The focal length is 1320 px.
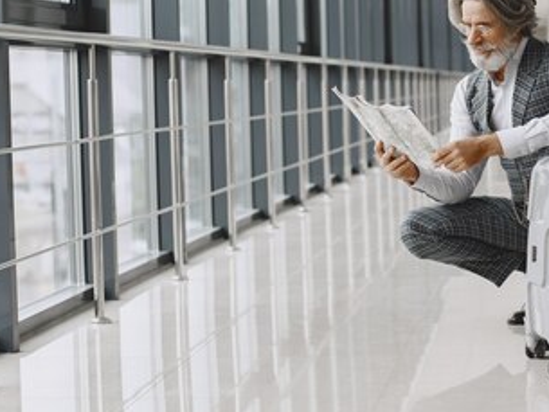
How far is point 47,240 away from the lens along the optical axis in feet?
12.0

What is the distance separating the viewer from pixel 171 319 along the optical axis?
344cm

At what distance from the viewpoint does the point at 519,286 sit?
376 centimetres

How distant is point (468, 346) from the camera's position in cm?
293

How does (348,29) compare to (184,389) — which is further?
(348,29)

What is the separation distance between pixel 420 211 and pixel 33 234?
3.61ft

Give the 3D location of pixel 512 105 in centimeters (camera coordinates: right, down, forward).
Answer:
(52, -22, 283)

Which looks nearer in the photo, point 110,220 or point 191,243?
point 110,220

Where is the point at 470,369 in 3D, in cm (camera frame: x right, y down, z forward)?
(40, 34, 269)

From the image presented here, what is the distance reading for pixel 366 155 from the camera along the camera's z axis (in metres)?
8.75

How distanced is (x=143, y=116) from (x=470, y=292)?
142 centimetres

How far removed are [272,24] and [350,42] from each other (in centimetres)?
245

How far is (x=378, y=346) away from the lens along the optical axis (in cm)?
297

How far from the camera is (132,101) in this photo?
4.40 metres

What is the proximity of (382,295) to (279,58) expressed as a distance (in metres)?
2.33

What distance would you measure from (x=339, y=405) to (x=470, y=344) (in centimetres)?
62

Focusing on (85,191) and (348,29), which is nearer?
(85,191)

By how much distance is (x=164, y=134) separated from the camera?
4495mm

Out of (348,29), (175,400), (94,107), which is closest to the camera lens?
(175,400)

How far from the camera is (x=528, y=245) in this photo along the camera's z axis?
2.69 m

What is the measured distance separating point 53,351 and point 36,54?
33.8 inches

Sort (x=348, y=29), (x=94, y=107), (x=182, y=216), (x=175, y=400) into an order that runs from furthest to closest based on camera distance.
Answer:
(x=348, y=29)
(x=182, y=216)
(x=94, y=107)
(x=175, y=400)

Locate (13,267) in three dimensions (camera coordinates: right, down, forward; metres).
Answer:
(-0.59, 0.14, 3.08)
